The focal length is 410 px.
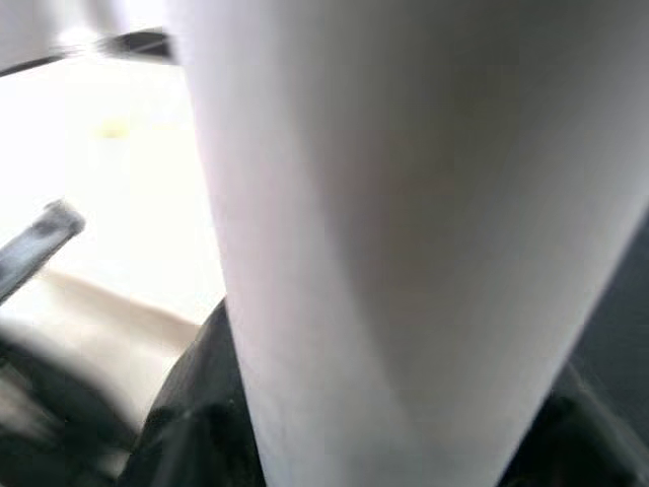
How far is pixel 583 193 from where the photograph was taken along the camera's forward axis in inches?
1.80

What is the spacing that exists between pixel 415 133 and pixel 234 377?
43 mm

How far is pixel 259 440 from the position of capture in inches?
2.42

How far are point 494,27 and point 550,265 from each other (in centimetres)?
2.9

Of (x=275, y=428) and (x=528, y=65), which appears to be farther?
(x=275, y=428)

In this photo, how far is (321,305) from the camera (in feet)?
0.185

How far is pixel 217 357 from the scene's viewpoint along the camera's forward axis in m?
0.063

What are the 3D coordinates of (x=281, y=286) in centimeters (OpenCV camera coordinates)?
(-0.6, 0.7, 5.7)

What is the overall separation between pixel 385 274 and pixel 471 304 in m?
0.012

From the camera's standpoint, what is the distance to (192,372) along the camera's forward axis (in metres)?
0.061

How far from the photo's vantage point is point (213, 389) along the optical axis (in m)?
0.059

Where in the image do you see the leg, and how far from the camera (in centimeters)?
(405, 222), 4.8 centimeters

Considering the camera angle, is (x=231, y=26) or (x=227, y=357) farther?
(x=227, y=357)

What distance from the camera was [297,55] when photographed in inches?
1.64

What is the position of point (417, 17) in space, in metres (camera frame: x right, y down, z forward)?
(0.009, -0.020, 0.038)

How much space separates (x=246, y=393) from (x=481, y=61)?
2.06 inches

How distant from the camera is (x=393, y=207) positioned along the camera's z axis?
0.047 metres
